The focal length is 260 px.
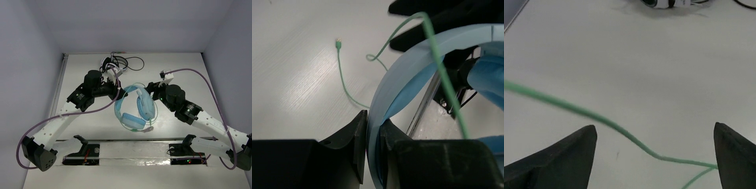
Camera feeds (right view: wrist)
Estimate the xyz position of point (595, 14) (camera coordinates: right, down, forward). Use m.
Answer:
(-0.074, -0.176, 0.593)

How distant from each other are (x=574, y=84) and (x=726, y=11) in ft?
1.060

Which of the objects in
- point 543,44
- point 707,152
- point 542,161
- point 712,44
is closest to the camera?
point 542,161

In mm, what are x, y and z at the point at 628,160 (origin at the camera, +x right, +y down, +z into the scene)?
(-1, 104, 418)

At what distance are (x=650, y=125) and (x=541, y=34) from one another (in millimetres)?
362

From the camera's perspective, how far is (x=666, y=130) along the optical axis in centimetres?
41.5

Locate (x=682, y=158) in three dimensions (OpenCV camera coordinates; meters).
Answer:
(0.079, 0.096, 0.386)

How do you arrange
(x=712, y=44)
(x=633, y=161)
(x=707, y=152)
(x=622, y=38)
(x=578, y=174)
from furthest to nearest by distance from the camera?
(x=622, y=38), (x=712, y=44), (x=633, y=161), (x=707, y=152), (x=578, y=174)

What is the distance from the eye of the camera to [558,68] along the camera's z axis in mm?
563

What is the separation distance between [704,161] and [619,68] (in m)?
0.236

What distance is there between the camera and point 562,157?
0.105 meters

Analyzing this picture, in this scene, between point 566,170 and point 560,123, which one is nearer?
point 566,170

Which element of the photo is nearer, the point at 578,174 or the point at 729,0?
the point at 578,174

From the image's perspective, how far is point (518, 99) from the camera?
1.856 ft

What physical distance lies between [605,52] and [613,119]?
0.484 ft

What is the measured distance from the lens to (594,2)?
614 mm

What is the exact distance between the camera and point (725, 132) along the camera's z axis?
0.121 meters

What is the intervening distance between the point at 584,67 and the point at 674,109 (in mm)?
213

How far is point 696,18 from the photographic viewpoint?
489 mm

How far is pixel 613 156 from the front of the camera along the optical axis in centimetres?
43.0

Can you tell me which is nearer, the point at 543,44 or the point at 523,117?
the point at 523,117

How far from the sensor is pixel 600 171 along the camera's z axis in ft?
1.402
